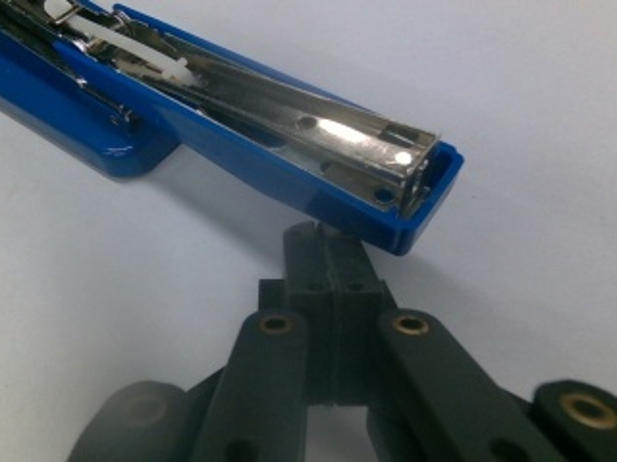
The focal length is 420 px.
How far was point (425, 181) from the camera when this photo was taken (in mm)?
89

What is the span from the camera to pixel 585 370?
10.4 cm

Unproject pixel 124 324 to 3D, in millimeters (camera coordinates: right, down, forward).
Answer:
(-48, 24, 106)

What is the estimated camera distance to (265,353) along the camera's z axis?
61 millimetres

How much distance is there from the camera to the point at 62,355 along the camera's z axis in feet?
0.333

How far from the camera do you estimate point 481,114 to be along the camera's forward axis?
0.147 metres

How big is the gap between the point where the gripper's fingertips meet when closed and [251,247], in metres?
0.018

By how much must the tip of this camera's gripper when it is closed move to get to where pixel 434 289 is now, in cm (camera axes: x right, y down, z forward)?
(3.2, 0.9, 0.1)

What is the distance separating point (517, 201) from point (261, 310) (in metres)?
0.093

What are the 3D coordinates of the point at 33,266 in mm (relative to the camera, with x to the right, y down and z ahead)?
(-78, 10, 113)

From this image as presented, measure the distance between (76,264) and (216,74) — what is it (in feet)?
0.216

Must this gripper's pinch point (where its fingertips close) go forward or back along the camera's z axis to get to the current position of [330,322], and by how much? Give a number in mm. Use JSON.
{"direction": "back", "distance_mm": 39}

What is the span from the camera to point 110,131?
0.125 metres

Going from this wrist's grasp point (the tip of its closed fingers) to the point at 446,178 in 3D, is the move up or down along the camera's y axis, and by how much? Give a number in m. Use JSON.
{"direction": "up", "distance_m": 0.017}

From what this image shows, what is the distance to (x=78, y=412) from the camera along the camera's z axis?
9.5 cm

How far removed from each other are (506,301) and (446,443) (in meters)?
0.075

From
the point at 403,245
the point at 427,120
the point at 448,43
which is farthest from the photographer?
the point at 448,43

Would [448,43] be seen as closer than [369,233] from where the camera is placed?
No

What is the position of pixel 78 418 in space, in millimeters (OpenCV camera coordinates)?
(-54, 44, 94)

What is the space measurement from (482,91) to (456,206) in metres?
0.052

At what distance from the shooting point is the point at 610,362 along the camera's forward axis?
0.105 metres

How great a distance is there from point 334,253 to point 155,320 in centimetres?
5.3

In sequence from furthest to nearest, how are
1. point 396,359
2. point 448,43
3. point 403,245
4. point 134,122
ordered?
point 448,43 > point 134,122 > point 403,245 > point 396,359

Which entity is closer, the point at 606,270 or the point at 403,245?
the point at 403,245

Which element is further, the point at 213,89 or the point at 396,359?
the point at 213,89

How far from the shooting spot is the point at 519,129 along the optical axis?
14.3 centimetres

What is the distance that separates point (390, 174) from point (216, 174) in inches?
2.60
